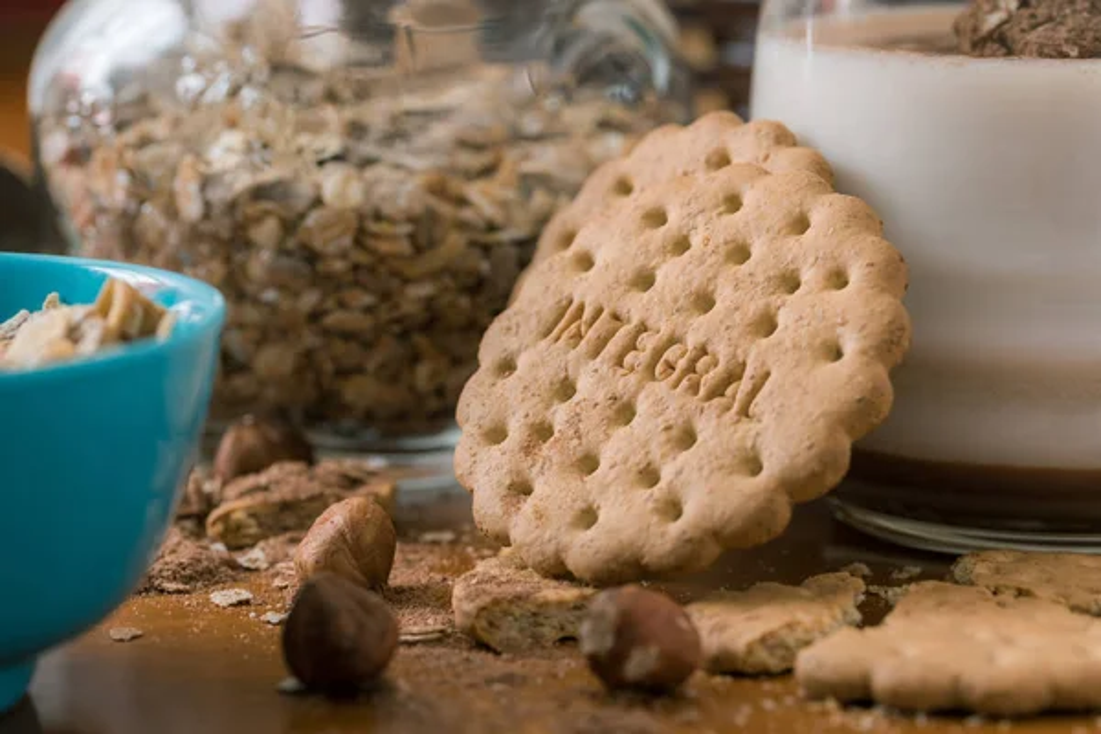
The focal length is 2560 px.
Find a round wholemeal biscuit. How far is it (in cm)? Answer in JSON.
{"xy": [683, 375], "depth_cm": 35.1}
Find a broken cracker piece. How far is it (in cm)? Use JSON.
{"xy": [773, 622], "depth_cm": 32.4}
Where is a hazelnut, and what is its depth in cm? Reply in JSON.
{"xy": [639, 641], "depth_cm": 31.0}
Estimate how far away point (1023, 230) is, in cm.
35.4
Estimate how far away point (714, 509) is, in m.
0.331
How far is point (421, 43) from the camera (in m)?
0.418
